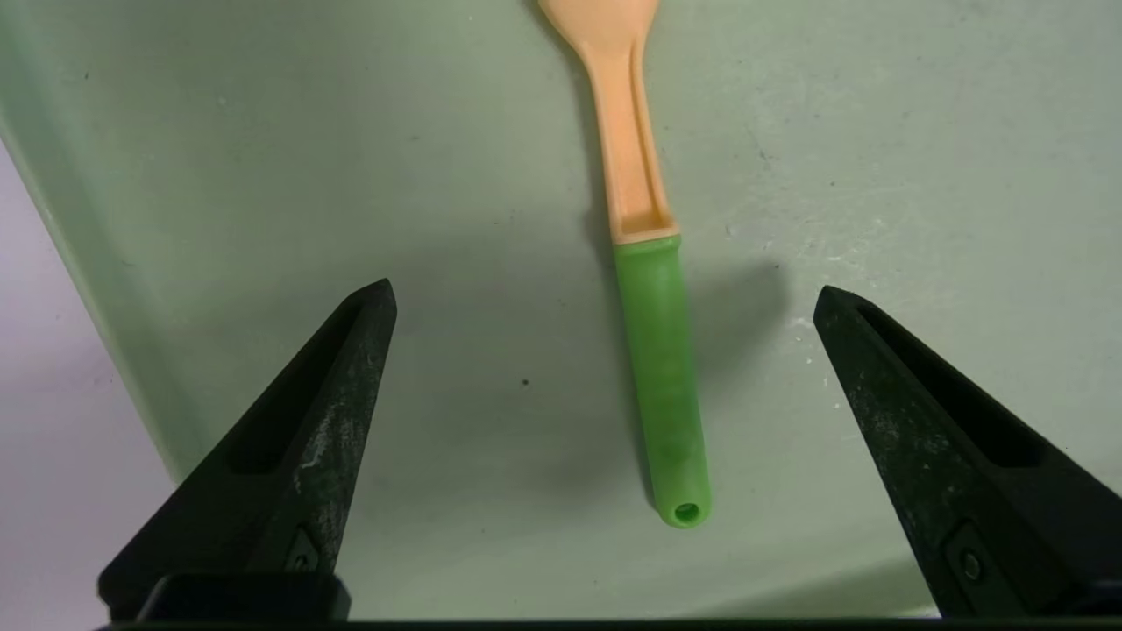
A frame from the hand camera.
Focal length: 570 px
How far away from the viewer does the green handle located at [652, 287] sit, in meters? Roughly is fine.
The depth is 0.13 m.
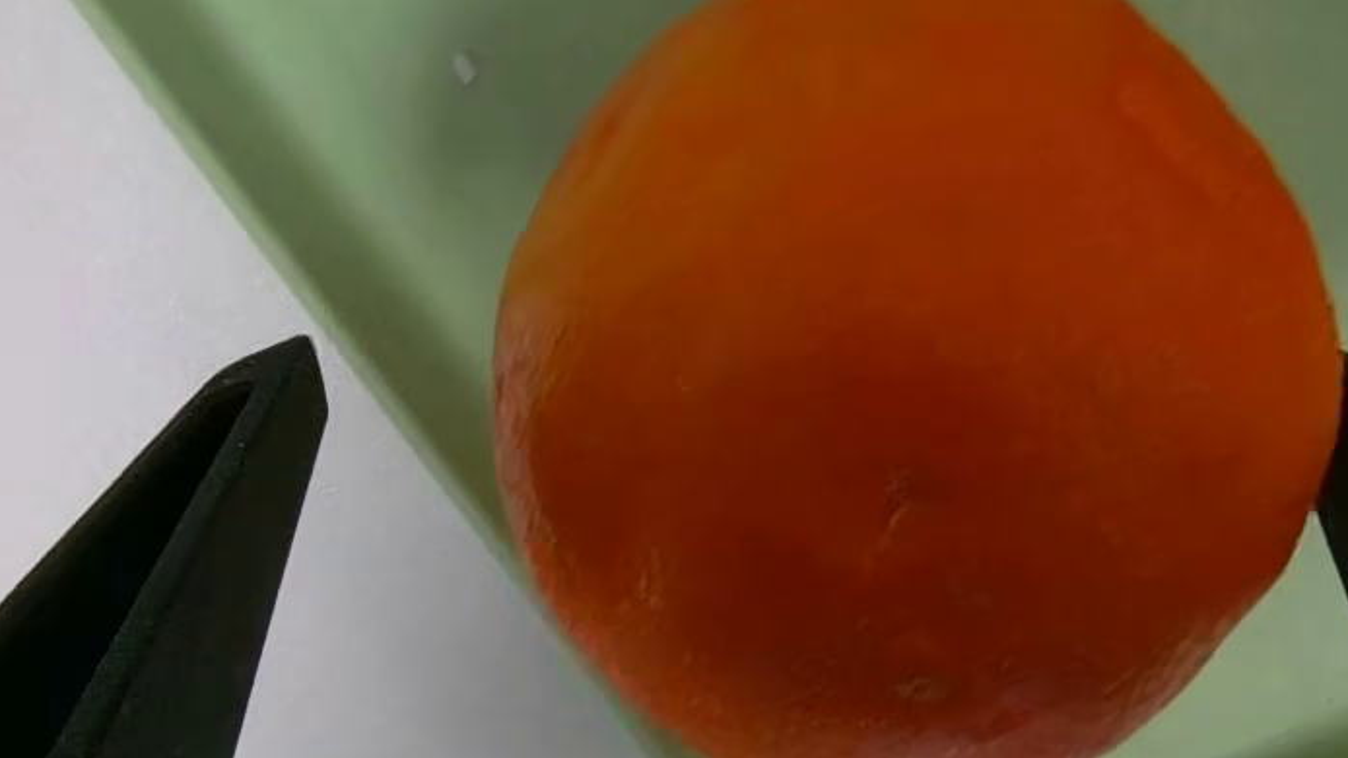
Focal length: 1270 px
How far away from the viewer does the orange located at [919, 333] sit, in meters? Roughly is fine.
The depth is 0.08 m.
